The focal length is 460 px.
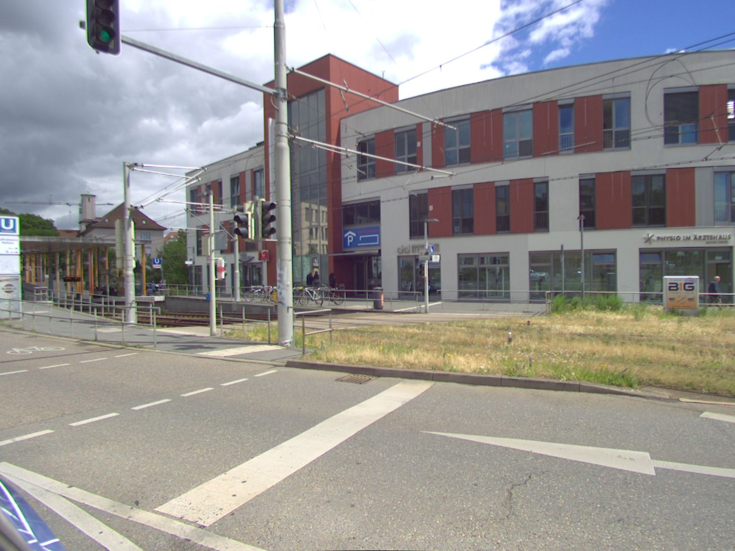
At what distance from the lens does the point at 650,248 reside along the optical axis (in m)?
23.1

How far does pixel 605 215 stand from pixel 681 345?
15975mm

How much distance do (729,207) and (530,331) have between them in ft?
57.9

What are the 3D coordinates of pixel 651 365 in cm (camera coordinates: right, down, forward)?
(478, 147, 764)

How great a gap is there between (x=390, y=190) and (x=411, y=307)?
8.76 meters

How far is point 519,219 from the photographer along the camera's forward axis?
25.1 metres

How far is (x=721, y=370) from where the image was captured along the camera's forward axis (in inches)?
278

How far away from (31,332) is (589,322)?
18065 millimetres

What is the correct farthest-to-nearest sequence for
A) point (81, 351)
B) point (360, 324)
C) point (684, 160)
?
point (684, 160), point (360, 324), point (81, 351)

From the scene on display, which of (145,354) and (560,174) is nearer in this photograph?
(145,354)

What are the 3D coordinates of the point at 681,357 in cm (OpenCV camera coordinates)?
(551, 139, 794)

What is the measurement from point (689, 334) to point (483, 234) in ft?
49.2

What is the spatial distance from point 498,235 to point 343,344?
17865 mm

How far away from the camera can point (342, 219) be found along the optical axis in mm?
32006

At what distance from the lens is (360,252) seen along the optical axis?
31.0 meters

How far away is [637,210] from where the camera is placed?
23.4m

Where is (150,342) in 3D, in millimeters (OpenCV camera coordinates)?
(-5624, 1685, 11996)

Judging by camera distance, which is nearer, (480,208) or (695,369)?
(695,369)

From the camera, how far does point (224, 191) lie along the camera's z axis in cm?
4271

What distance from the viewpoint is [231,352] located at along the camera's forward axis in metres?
9.73

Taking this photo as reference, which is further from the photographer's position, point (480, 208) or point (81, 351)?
point (480, 208)

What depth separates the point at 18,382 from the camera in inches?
284

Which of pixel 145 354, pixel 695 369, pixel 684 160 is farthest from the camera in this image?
pixel 684 160
